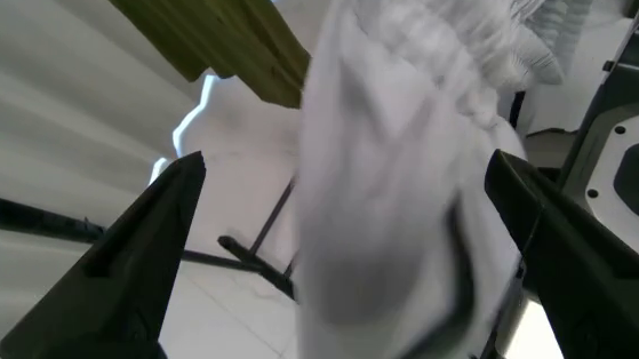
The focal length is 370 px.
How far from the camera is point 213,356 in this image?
1.12 meters

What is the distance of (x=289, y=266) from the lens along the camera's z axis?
1126mm

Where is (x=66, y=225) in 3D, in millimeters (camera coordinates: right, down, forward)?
(-409, 75, 591)

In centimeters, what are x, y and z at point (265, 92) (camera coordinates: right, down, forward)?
(-11.5, -18.7, 79.1)

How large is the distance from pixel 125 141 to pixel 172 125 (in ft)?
0.66

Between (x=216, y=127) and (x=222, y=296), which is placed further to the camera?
(x=216, y=127)

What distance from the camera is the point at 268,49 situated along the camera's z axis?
65.5 centimetres

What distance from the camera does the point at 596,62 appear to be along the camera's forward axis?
0.98 m

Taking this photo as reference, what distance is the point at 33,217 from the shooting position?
21.43 inches

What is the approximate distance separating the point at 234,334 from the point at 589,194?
104.8cm

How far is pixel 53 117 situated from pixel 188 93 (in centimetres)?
47.9

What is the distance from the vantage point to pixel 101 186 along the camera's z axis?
1297 mm

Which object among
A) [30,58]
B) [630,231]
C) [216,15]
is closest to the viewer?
[630,231]

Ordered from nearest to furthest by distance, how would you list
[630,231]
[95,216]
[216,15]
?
[630,231]
[216,15]
[95,216]

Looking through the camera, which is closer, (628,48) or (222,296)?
(628,48)

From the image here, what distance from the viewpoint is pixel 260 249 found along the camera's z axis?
1189 millimetres

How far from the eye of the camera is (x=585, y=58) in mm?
994

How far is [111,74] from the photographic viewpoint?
118.3cm

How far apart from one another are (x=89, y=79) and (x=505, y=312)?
1.27 m

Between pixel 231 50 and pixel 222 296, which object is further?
pixel 222 296

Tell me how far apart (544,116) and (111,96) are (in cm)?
131.7

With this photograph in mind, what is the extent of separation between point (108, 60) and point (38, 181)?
43.5 centimetres

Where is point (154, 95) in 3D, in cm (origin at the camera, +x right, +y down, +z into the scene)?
(-60.3, -30.8, 134.1)
